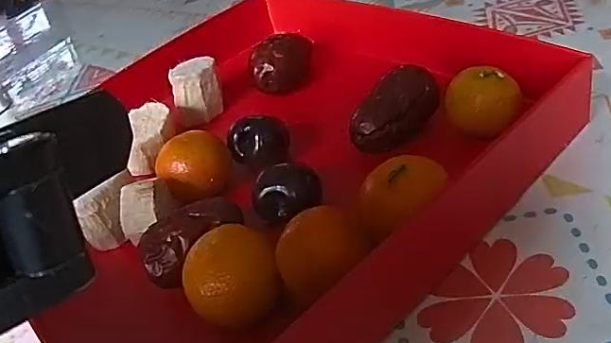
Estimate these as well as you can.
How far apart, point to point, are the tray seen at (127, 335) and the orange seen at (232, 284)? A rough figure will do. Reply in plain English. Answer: Somewhere around 2 inches.
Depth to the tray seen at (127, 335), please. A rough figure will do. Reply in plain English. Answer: 8 inches from the camera.
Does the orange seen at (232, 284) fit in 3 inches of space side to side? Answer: Yes
